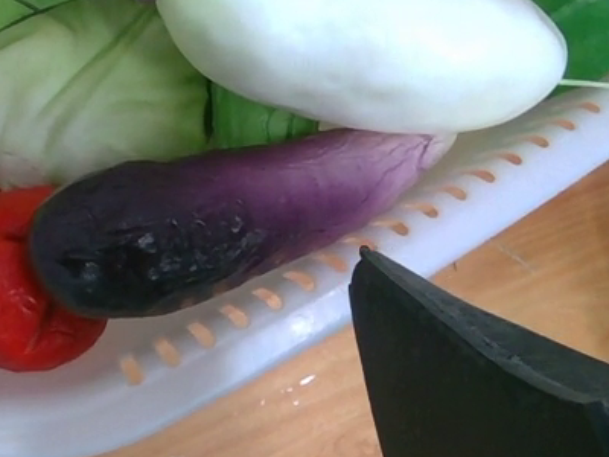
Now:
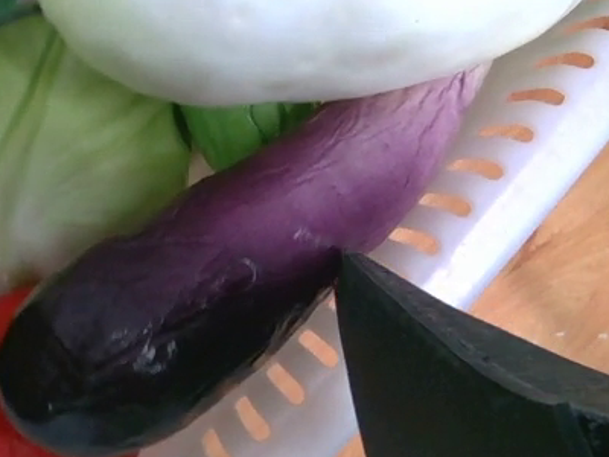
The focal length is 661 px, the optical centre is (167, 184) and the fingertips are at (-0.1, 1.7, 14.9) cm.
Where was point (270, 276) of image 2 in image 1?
[251, 220]
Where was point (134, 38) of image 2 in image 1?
[219, 24]
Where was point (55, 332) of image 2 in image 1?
[88, 203]
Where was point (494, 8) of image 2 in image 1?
[466, 90]
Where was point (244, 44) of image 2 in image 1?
[292, 54]
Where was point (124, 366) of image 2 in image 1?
[133, 239]
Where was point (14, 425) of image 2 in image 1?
[32, 262]
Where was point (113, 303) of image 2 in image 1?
[138, 196]
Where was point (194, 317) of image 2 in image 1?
[190, 225]
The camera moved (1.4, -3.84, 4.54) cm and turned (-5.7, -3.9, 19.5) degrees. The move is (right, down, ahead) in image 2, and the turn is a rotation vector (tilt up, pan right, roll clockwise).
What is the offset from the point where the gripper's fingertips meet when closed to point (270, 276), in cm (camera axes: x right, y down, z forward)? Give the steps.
Same point in image 1: (251, 220)
Lens distortion: small
Corrected for the turn = (251, 220) rotated by (5.7, 3.9, -19.5) degrees = (293, 117)
Shift in y = 117 - 276 = -159 px
Pixels from centre = 117 - 184 = -67 px
Depth = (focal length * move down - pixels from centre * move ahead) / shift = (661 * (-3.84) - (-67) * 4.54) / (-159) = (-2538.24 - (-304.18)) / (-159) = -2234.06 / (-159) = 14.1 cm
Right of the camera = (x - centre x) * depth / focal length = (270 - 167) * 14.1 / 661 = 2.2 cm
Down from the camera = (y - centre y) * depth / focal length = (276 - 184) * 14.1 / 661 = 2.0 cm
From the fingertips = (right, down, depth) - fingertips = (2.2, 2.0, 14.1) - (-0.1, 1.7, 14.9) = (2.3, 0.3, -0.8) cm
Between the fingers? maybe
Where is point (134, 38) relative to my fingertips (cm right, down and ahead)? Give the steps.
Same point in image 1: (219, 24)
Lens distortion: small
Corrected for the turn = (219, 24) rotated by (5.7, 3.9, -19.5) degrees = (196, -64)
Shift in y = -64 - 38 = -102 px
Pixels from centre = -64 - 184 = -248 px
Depth = (focal length * move down - pixels from centre * move ahead) / shift = (661 * (-3.84) - (-248) * 4.54) / (-102) = (-2538.24 - (-1125.92)) / (-102) = -1412.32 / (-102) = 13.8 cm
Right of the camera = (x - centre x) * depth / focal length = (134 - 167) * 13.8 / 661 = -0.7 cm
Down from the camera = (y - centre y) * depth / focal length = (38 - 184) * 13.8 / 661 = -3.0 cm
From the fingertips = (right, down, depth) - fingertips = (-0.7, -3.0, 13.8) - (-0.1, 1.7, 14.9) = (-0.6, -4.7, -1.1) cm
Between the fingers? no
